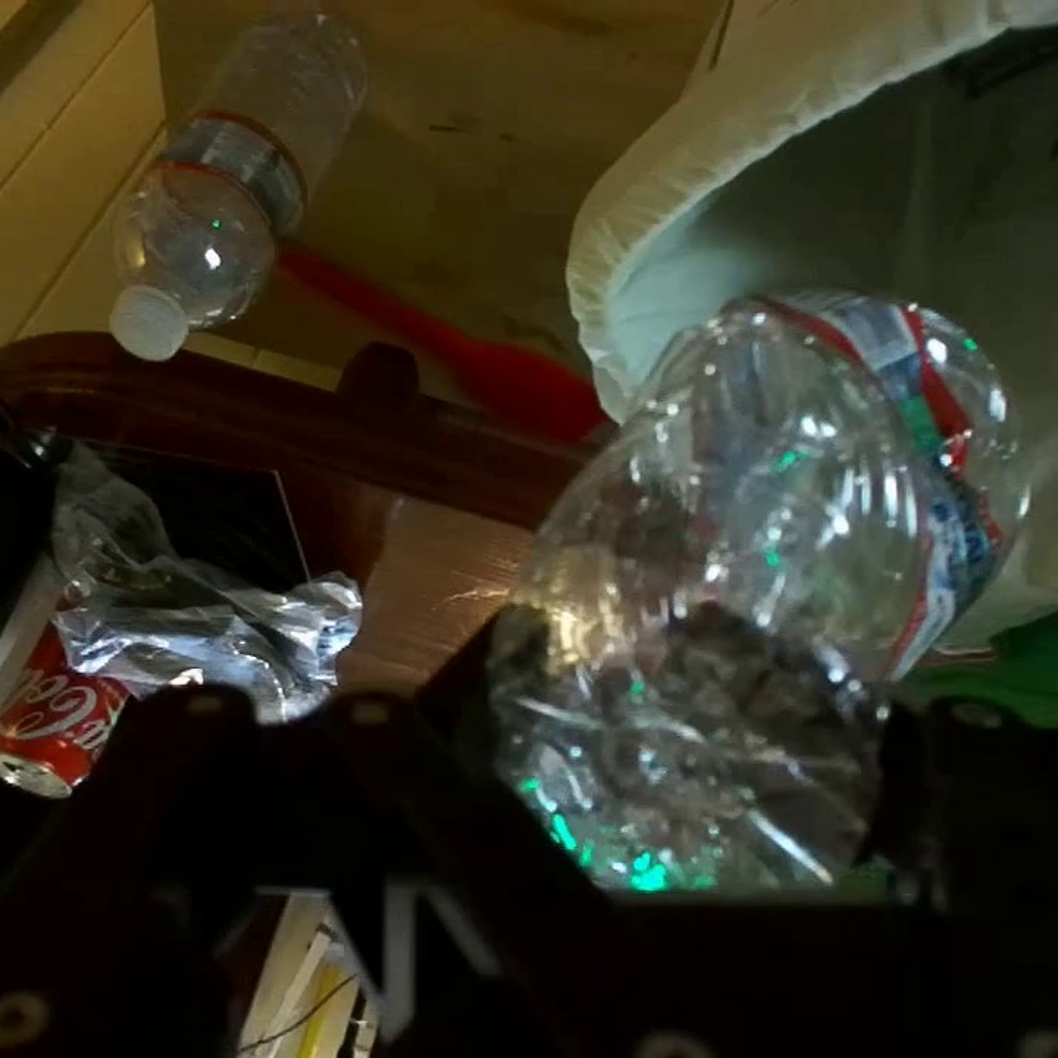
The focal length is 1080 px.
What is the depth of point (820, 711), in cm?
13.3
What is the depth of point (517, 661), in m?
0.140
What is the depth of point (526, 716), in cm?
14.0
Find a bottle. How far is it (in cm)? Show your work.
Location: (218, 200)
Endpoints: (170, 143), (296, 227)
Span in pixels = sqrt((296 - 170)^2 + (227 - 143)^2) = 151 px
True span: about 5.8 cm
Distance from the camera = focal length * true span / span in pixels = 1080 * 5.8 / 151 = 41.5 cm
